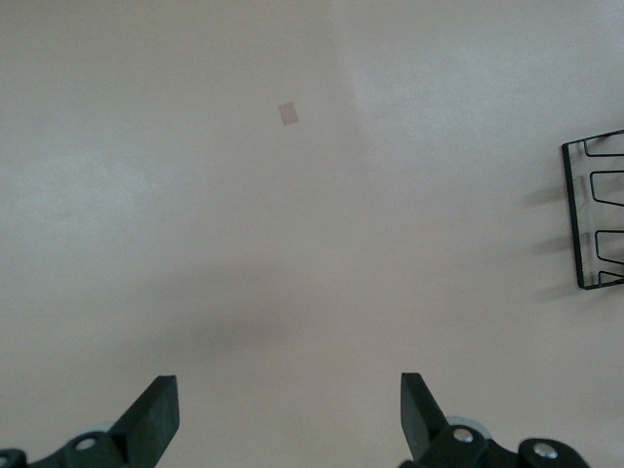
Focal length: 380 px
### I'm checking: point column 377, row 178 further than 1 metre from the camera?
No

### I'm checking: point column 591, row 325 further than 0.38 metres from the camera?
Yes

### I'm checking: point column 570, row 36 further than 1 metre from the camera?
No

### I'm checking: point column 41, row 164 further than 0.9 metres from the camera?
No

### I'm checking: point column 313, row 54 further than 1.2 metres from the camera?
No

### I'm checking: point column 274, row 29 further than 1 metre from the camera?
No

